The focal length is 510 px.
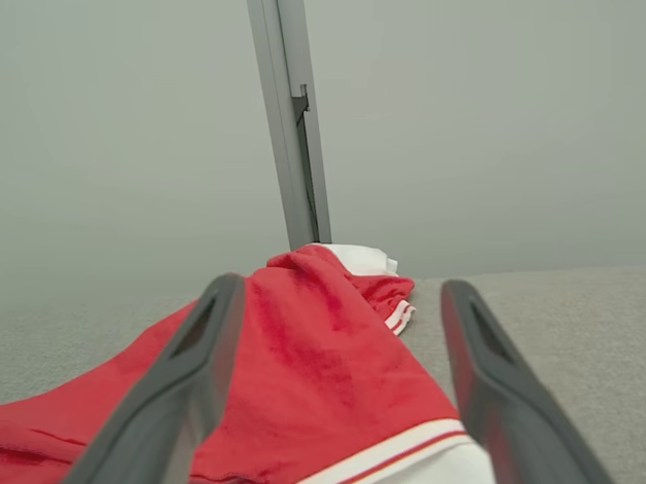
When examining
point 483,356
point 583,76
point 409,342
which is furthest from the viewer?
point 583,76

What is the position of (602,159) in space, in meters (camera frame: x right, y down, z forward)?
(0.354, -0.105, 0.625)

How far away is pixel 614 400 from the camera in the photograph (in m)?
0.269

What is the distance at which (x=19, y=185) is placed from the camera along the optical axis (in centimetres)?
75.2

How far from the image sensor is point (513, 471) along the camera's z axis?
0.069 metres

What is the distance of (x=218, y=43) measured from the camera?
635mm

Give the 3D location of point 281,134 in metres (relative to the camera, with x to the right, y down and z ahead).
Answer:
(-0.054, -0.142, 0.675)

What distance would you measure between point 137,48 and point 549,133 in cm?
52.6

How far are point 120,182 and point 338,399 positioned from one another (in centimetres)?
57.3

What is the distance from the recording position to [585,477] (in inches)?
2.49

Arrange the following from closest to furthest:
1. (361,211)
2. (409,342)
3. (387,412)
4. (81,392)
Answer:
(387,412) < (81,392) < (409,342) < (361,211)

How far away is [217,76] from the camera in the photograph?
2.140ft

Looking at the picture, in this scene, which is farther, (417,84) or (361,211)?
(361,211)

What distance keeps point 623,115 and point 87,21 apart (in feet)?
2.195

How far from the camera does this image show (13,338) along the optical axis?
0.424 meters

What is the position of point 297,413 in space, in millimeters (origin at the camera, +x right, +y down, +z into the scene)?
(-13, 90, 261)

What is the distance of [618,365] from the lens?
0.972 feet

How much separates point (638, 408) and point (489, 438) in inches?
9.55

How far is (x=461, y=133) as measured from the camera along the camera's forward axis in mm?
637

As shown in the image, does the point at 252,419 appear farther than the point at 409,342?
No

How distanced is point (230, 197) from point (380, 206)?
0.684ft
